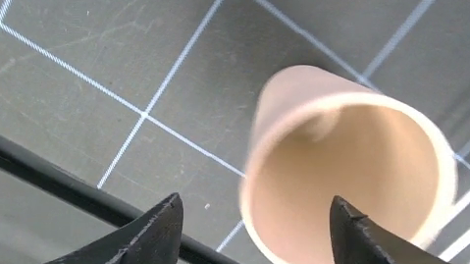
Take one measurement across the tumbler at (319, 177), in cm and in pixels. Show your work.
Real size: about 8.8 cm
Endpoints: (249, 148), (438, 226)
Apparent size = sqrt((438 - 249)^2 + (226 - 148)^2) = 204 px
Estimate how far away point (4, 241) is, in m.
0.302
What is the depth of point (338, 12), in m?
0.249
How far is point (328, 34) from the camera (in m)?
0.254
